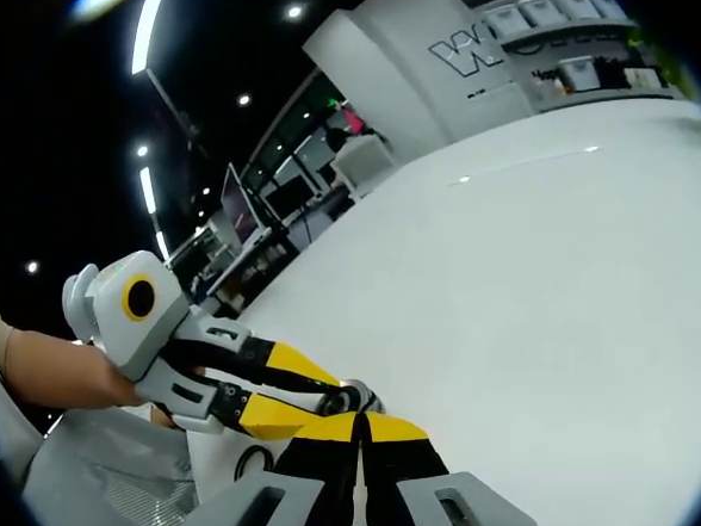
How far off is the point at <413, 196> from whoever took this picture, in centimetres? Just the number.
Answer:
51.8
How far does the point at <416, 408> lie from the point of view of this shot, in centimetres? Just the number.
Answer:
11.9
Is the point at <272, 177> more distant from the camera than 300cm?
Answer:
Yep
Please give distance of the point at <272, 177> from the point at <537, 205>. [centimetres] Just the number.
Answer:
471.9
